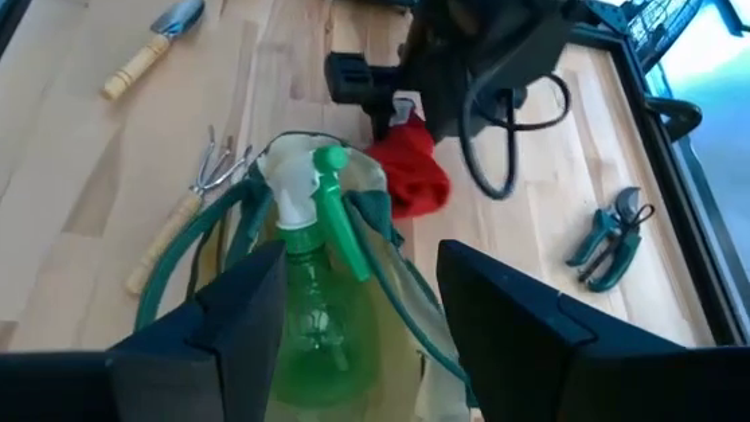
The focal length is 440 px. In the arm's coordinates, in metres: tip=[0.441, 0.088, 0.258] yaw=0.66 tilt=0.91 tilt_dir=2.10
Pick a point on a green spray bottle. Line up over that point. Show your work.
Green spray bottle: pixel (319, 301)
Spot straight below the gripper: (300, 354)
Gap right in the image ≈ 0.009 m
Gap up in the image ≈ 0.027 m
Image right, in the arm's axes = (cos(yaw), sin(yaw)) = (cos(0.66), sin(0.66)) = (0.790, 0.613)
Image up, in the arm's axes = (-sin(yaw), cos(yaw)) = (-0.613, 0.790)
Move = gap right × image right + gap up × image up = 0.009 × (0.790, 0.613) + 0.027 × (-0.613, 0.790) = (-0.009, 0.027) m
Target = tip + move = (0.441, 0.088) + (-0.009, 0.027) = (0.432, 0.115) m
Length of the move = √((-0.009)² + 0.027²) = 0.028 m
Lined up before moving (within 0.02 m)? 0.028 ≥ 0.02, so no
